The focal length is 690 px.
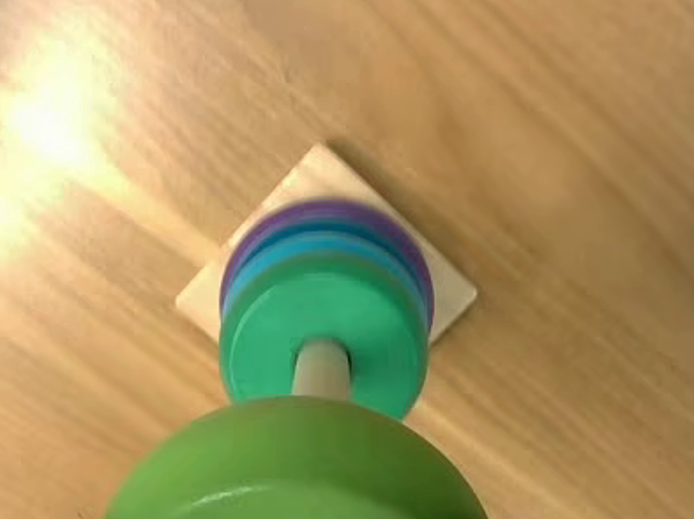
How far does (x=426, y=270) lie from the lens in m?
0.24

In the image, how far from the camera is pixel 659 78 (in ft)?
0.90

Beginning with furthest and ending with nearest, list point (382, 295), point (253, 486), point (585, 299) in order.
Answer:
1. point (585, 299)
2. point (382, 295)
3. point (253, 486)

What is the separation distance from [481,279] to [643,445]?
10.5 cm

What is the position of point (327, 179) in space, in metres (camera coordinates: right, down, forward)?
(-0.007, -0.029, 0.254)

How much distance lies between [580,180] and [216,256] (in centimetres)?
14.6

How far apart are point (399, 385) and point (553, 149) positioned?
0.445 feet

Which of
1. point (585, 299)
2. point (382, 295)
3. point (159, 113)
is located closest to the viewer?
point (382, 295)

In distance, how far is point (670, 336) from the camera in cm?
29.2

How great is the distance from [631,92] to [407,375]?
6.24 inches

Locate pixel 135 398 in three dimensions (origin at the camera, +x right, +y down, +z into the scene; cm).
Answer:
(-9.2, 6.0, 28.8)

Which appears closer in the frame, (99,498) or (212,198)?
(212,198)

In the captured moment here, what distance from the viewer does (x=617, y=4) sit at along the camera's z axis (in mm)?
267

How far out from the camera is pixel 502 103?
0.893 ft

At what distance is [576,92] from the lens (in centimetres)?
27.2

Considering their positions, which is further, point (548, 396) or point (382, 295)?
point (548, 396)

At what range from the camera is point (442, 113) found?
0.892 feet

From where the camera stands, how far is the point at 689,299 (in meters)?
0.29

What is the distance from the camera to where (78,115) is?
0.872ft

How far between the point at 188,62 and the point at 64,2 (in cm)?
5.1

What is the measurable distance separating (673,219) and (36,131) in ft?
0.84

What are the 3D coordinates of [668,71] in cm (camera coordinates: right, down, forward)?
(12.0, -7.0, 27.2)

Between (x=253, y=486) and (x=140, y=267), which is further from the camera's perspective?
(x=140, y=267)
